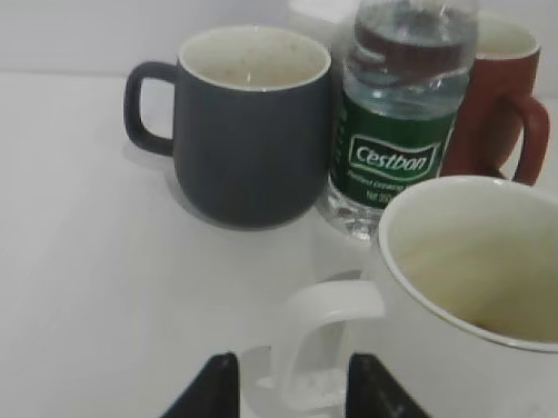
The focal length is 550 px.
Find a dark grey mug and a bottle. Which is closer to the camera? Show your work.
Dark grey mug: pixel (249, 146), depth ≈ 26.7 cm
Bottle: pixel (409, 57), depth ≈ 23.9 cm
Comparison: 23.9 < 26.7
Answer: bottle
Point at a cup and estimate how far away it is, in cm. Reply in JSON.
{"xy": [498, 109], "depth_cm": 31.0}
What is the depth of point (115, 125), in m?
0.383
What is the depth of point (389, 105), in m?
0.252
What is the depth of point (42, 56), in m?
0.434
